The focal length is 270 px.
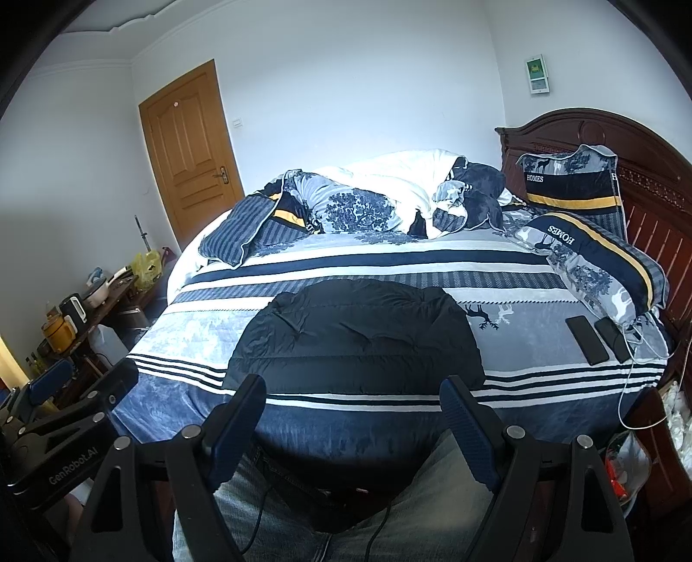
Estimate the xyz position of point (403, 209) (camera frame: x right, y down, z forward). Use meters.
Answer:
(0.233, -0.413, 1.091)

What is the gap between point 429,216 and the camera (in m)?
1.06

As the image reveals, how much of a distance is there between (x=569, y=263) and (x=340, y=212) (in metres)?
0.98

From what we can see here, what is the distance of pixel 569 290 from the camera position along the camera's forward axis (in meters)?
0.63

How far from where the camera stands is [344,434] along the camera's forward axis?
1.540 feet

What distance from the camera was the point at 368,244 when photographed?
108.1 cm

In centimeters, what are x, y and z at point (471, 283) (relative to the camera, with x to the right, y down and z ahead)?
(36.8, -6.2, 74.7)

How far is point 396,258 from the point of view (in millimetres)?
948

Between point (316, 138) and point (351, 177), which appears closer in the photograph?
point (351, 177)

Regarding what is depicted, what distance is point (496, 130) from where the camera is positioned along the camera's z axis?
163.6cm

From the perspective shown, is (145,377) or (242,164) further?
(242,164)

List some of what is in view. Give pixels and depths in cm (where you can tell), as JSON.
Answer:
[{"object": "bunched duvet", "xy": [381, 203], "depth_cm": 111.5}, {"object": "dark wooden headboard", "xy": [649, 208]}, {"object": "black padded jacket", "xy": [355, 342], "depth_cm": 49.8}, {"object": "striped blue bedspread", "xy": [182, 337], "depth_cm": 76.0}]

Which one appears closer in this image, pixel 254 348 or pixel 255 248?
pixel 254 348

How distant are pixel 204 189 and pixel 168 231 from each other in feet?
2.22

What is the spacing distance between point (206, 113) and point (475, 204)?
2.35 m

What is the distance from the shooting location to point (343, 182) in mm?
1189

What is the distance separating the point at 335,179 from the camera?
1213mm

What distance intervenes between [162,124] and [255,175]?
124.3cm
